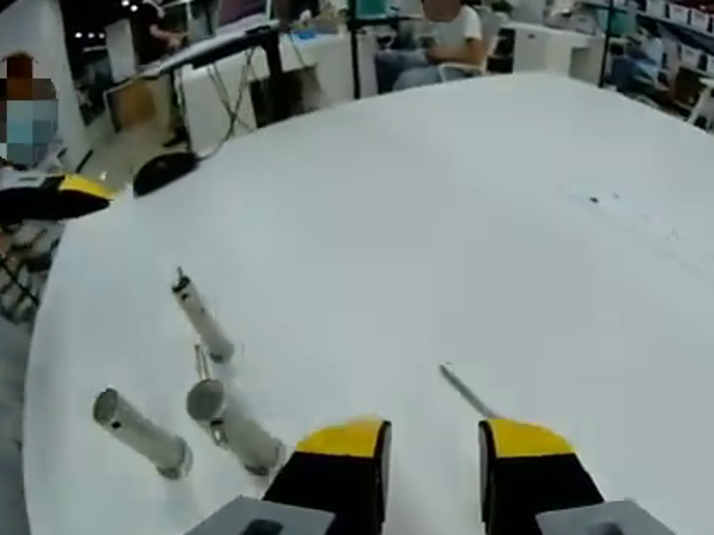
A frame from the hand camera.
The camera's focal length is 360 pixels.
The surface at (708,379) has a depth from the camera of 140 mm.
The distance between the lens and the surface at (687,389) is 141 mm.
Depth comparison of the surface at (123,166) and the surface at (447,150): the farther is the surface at (123,166).
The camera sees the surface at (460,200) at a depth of 327 mm.
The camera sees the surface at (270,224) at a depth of 337 mm.
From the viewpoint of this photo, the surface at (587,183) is 329 mm away.
